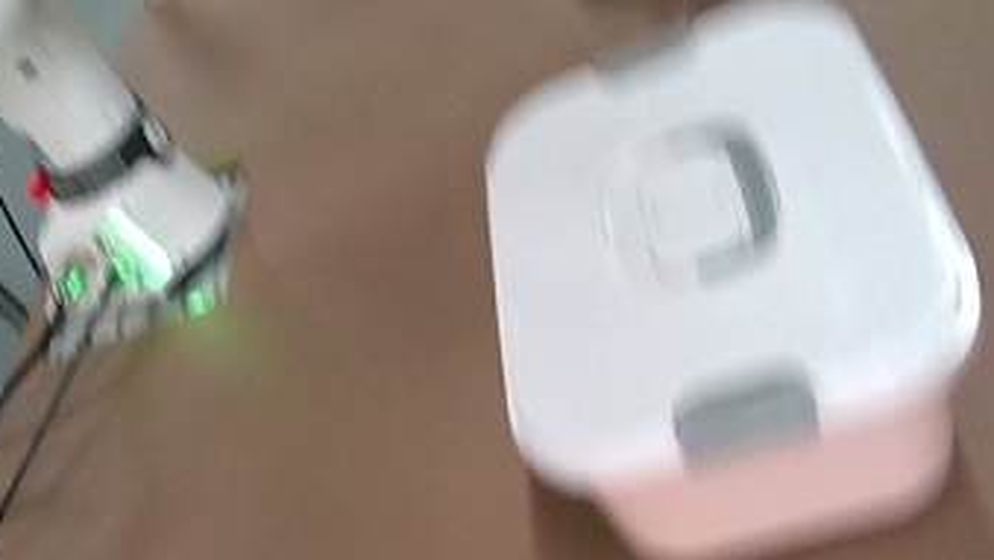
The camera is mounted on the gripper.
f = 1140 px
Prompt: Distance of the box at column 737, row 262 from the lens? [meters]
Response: 0.605

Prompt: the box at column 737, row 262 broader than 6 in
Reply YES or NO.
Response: YES.

